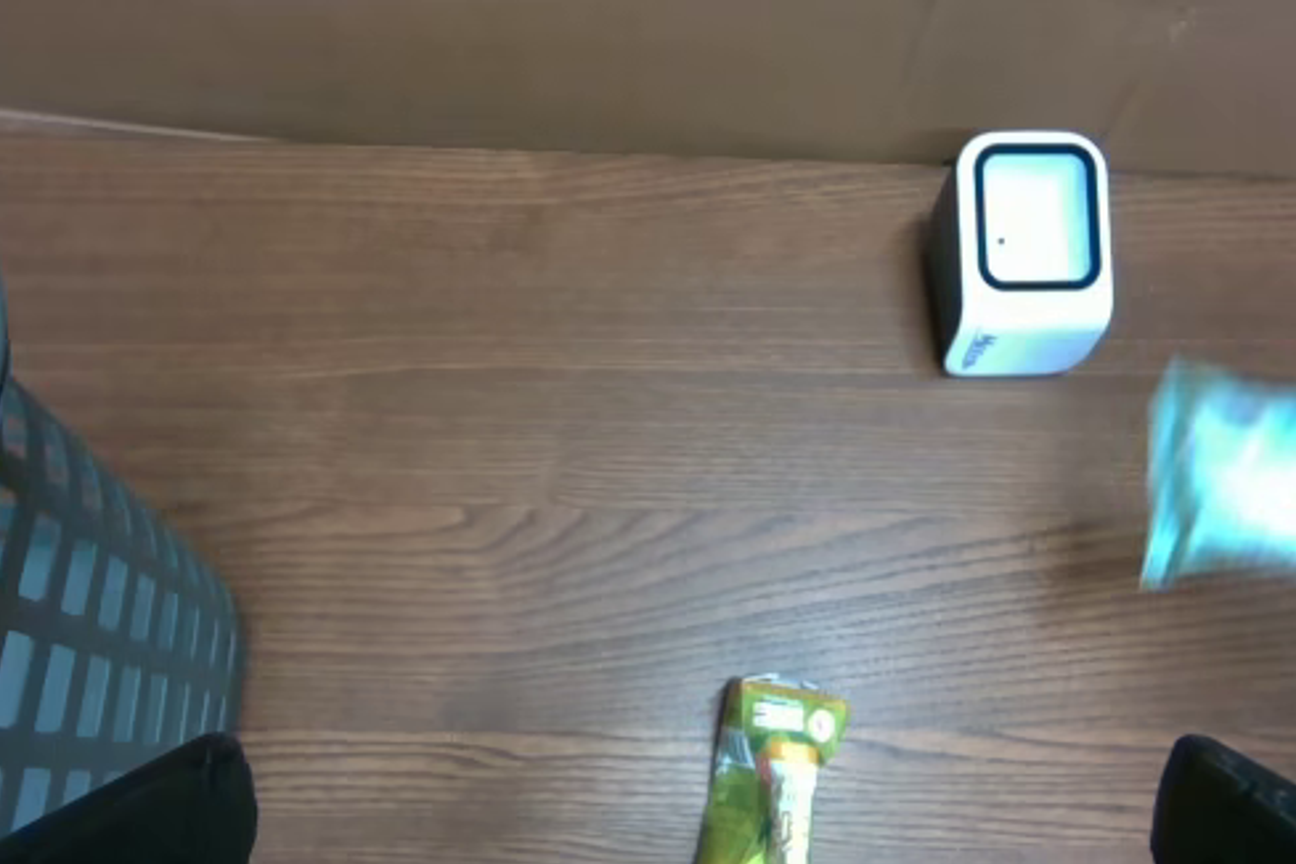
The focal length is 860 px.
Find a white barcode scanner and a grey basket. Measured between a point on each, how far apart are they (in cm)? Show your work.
White barcode scanner: at (1019, 237), depth ≈ 48.6 cm
Grey basket: at (41, 645), depth ≈ 25.9 cm
Difference across the image ≈ 42.7 cm
Depth difference = 48.6 − 25.9 = 22.7 cm
Straight-line distance = √(difference across the image² + depth difference²) = √(42.7² + 22.7²) = 48.4 cm
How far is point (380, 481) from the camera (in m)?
0.490
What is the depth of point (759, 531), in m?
0.492
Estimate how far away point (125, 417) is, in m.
0.494
